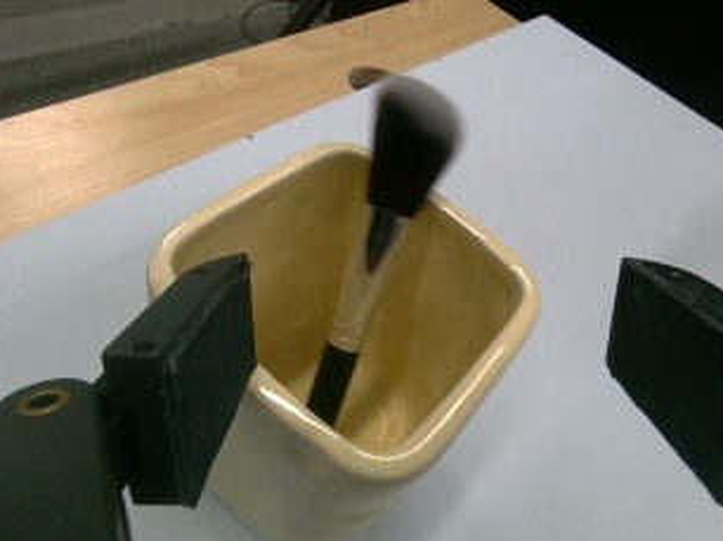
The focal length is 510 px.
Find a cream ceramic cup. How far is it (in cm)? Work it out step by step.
Pixel: (308, 478)
Edges: (201, 210), (441, 451)
Apparent size = sqrt((441 - 201)**2 + (451 - 210)**2) = 340 px
Actual size ~ 8.2 cm
Distance from the camera = focal length * actual size / apparent size = 510 * 8.2 / 340 = 12.3 cm
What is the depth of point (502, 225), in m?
0.33
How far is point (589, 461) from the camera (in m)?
0.24
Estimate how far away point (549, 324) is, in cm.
29.0
